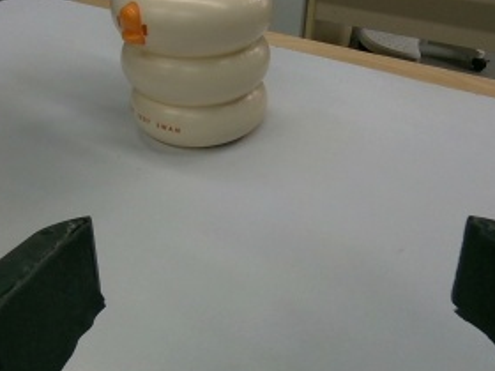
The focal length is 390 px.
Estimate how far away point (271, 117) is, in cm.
31.1
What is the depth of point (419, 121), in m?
0.308
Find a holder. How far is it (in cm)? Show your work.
Position in the image: (195, 75)
Edges: (124, 71), (266, 71)
Span in pixels = 266 − 124 = 142 px
Physical span ≈ 9.3 cm
Depth = focal length × physical span / span in pixels = 390 × 9.3 / 142 = 25.5 cm
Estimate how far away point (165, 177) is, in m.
0.253
